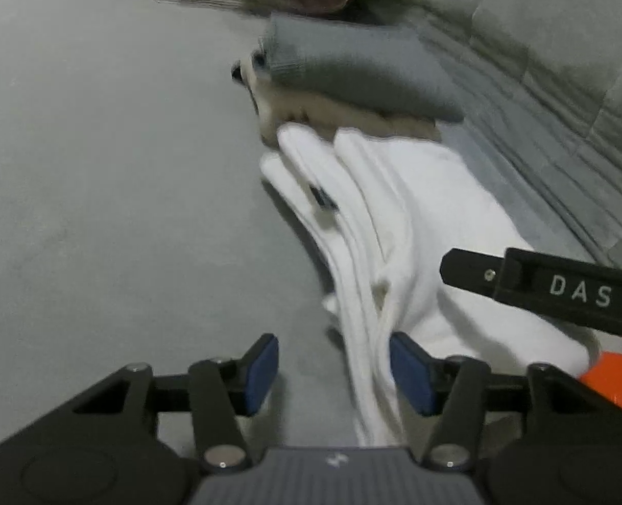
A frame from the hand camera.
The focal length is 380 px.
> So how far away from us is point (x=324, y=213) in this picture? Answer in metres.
Somewhere near 0.215 metres.
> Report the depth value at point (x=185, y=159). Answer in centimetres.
Roughly 28.4 centimetres from the viewpoint.
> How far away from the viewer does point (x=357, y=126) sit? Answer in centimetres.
Point (x=357, y=126) sits about 34.0 centimetres away.
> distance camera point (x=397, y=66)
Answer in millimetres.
326 millimetres.
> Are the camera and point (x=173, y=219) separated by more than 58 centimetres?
no
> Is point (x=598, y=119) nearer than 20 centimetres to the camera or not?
no
